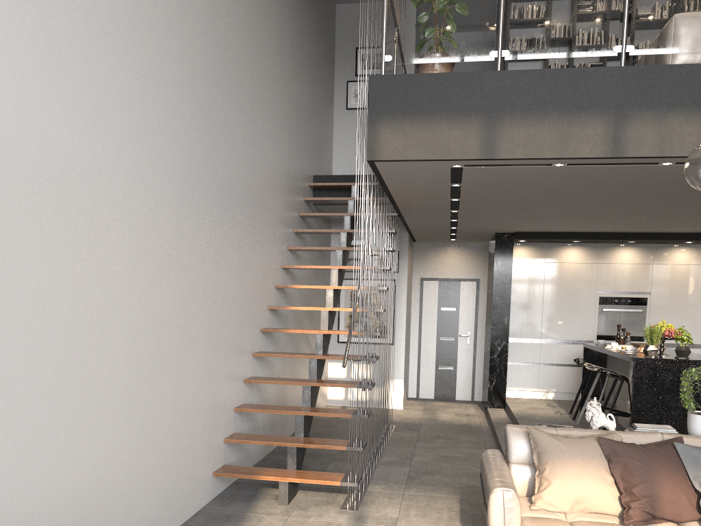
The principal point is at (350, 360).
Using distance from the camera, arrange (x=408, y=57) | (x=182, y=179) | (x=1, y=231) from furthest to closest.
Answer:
(x=408, y=57)
(x=182, y=179)
(x=1, y=231)

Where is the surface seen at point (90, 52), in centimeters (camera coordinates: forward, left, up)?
(300, 130, 154)

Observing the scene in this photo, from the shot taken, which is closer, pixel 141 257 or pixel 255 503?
pixel 141 257

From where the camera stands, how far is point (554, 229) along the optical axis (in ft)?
26.2

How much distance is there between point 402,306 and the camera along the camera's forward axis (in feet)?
29.7

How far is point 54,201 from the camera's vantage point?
277 centimetres

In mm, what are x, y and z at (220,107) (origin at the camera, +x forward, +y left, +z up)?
(4675, 1012, 1976)

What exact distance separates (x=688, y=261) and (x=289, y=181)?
5.75 meters

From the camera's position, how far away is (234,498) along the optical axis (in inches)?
192

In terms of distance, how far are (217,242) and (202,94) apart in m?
1.07

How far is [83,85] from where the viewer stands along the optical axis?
2.95 m

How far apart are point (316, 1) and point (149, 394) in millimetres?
6202

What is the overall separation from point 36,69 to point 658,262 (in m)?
8.24

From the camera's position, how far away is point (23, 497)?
2.65 m

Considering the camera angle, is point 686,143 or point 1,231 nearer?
point 1,231

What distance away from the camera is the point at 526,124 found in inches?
165

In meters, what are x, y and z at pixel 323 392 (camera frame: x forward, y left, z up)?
(9.02, 0.41, -0.48)

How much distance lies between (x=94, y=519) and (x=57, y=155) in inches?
72.7

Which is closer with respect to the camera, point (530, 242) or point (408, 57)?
point (408, 57)

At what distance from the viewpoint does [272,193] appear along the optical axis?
6.10m

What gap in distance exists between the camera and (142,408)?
3.66m

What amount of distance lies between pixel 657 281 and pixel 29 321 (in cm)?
832

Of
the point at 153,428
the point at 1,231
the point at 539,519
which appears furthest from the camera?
the point at 153,428
